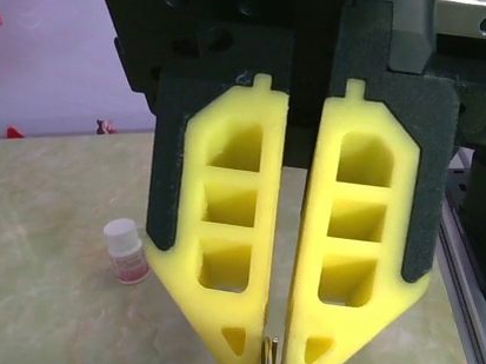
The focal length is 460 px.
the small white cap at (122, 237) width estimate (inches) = 1
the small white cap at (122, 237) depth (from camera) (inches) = 15
